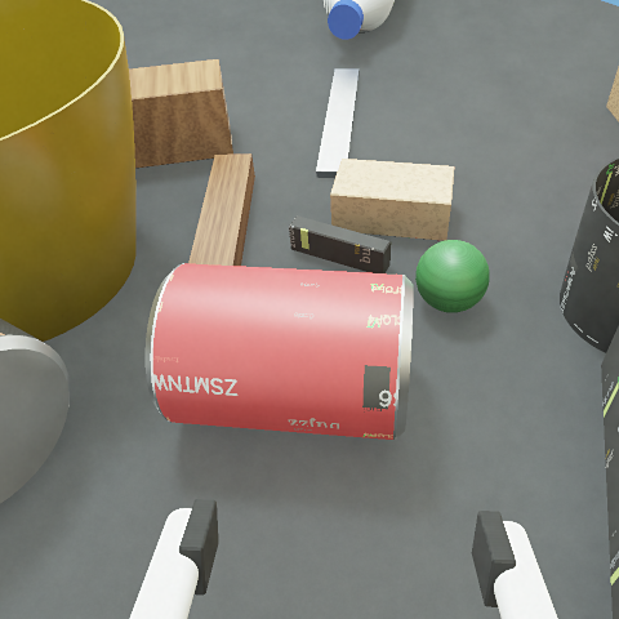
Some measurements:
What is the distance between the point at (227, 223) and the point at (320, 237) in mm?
Around 59 mm.
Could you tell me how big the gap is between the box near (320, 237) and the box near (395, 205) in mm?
Around 16 mm.
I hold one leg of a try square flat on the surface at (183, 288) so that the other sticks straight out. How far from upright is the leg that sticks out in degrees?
Around 0°.
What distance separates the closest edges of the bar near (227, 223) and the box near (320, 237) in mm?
Around 30 mm.
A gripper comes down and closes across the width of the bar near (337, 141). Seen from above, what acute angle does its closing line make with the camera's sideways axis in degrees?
Around 10°.
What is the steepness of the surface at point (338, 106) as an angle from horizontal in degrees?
Around 0°.
